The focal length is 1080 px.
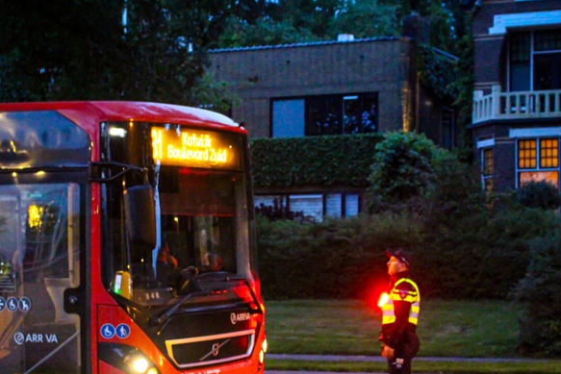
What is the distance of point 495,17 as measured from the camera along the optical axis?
36.9 meters

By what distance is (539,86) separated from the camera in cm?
3676

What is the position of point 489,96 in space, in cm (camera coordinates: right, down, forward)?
(709, -307, 3661)

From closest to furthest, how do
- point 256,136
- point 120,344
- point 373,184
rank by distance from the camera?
point 120,344
point 373,184
point 256,136

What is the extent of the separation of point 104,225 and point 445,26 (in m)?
50.9

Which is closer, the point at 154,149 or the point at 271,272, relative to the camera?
the point at 154,149

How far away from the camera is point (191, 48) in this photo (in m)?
25.1

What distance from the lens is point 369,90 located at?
40.3m

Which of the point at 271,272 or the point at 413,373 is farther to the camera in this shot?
the point at 271,272

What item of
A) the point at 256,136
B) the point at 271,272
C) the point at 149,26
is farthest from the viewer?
the point at 256,136

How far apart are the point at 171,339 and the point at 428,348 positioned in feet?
37.8

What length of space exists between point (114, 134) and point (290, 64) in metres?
32.6

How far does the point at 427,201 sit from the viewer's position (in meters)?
26.1

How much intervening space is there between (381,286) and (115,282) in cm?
1786

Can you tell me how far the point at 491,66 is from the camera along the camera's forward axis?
3722 centimetres

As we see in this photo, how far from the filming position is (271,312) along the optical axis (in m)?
25.1

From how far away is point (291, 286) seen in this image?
27898mm

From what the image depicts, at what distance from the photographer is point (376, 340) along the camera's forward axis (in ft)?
68.4

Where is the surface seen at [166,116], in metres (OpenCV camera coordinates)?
(-1.01, -0.63, 9.67)

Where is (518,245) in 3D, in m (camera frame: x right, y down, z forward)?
(5.47, 1.35, 24.68)

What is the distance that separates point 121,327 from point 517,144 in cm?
2876

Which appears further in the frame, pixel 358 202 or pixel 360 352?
pixel 358 202

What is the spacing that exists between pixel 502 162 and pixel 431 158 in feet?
9.00
